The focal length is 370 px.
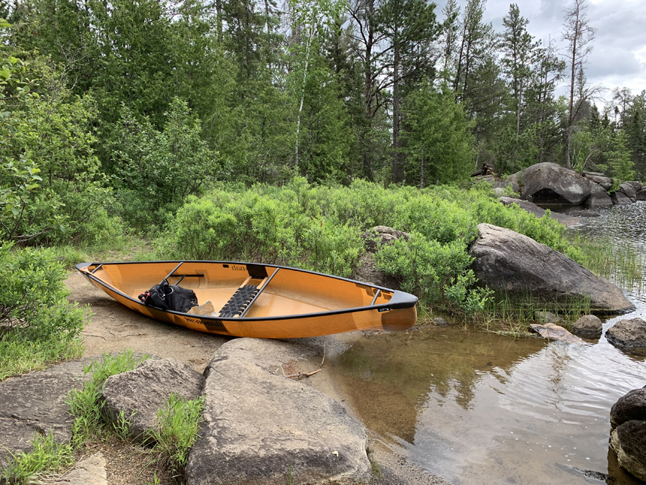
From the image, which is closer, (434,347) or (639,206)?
(434,347)

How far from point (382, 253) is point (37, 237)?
24.0 ft

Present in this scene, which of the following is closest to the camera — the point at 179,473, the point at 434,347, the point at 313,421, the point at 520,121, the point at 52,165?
the point at 179,473

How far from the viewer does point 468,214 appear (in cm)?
801

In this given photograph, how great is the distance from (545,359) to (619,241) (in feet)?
35.4

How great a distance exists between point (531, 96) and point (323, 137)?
26.3 m

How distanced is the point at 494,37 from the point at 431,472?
38.7m

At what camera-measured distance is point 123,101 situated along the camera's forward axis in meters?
13.1

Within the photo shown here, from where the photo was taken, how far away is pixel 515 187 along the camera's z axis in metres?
28.1

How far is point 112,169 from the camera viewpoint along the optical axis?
13.5 m

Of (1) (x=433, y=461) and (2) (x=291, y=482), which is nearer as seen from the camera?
(2) (x=291, y=482)

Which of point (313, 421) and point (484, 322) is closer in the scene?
point (313, 421)

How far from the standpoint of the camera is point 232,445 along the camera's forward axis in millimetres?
2498

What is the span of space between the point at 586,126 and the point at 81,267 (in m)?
44.5

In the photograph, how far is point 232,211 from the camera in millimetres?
7570

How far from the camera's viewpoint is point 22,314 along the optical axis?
3.48 metres

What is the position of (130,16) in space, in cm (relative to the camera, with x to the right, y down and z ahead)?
(-689, -808, 1330)

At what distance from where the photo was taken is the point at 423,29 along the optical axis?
2131 centimetres

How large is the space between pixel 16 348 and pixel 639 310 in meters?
9.26

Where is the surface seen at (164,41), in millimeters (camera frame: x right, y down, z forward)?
(-5872, -7456, 13805)

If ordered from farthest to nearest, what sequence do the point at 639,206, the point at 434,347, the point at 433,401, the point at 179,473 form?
the point at 639,206, the point at 434,347, the point at 433,401, the point at 179,473

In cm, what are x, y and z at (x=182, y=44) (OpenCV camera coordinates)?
(-515, -725, 1366)

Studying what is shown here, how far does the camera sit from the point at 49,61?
453 inches
